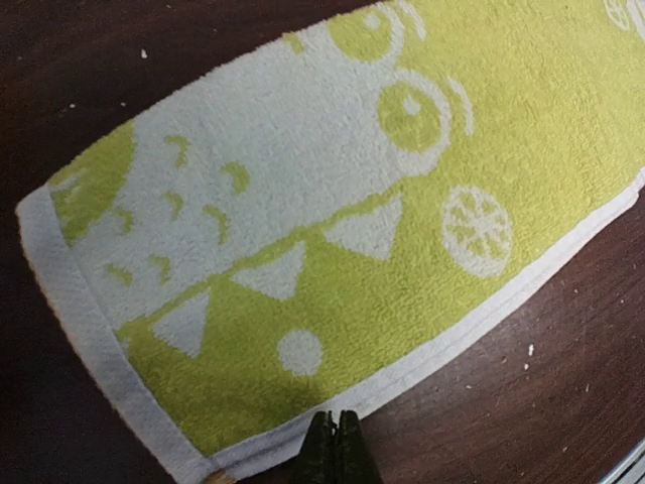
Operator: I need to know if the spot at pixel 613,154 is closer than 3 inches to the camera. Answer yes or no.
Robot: no
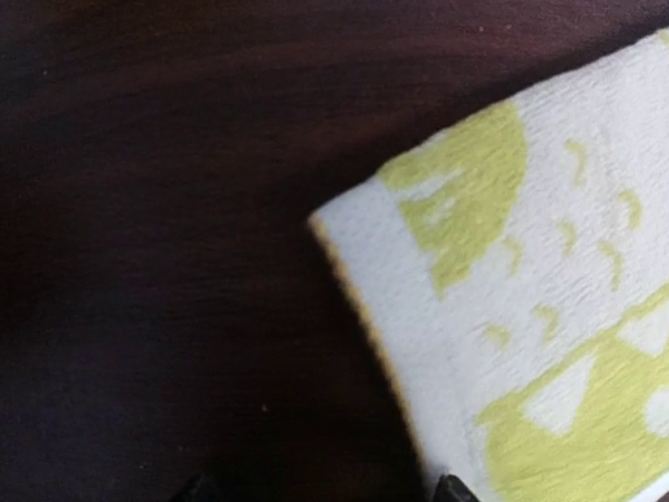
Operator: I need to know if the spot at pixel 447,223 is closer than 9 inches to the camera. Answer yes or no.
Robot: yes
